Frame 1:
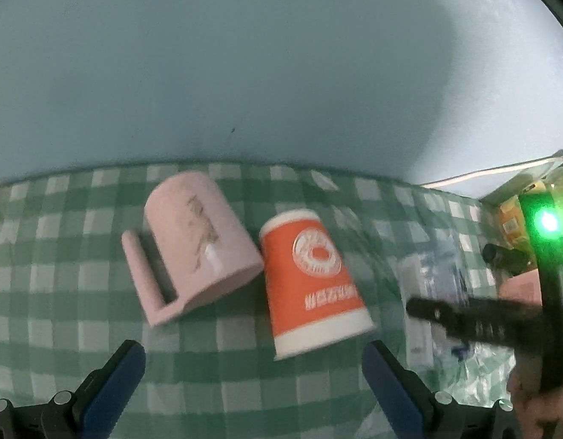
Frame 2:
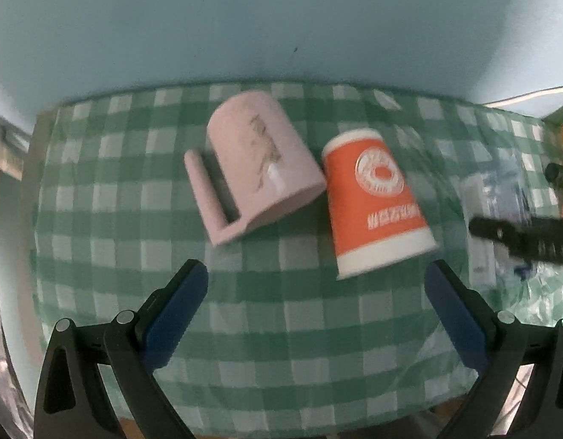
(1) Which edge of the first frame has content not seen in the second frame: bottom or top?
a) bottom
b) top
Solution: b) top
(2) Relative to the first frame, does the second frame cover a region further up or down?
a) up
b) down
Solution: b) down
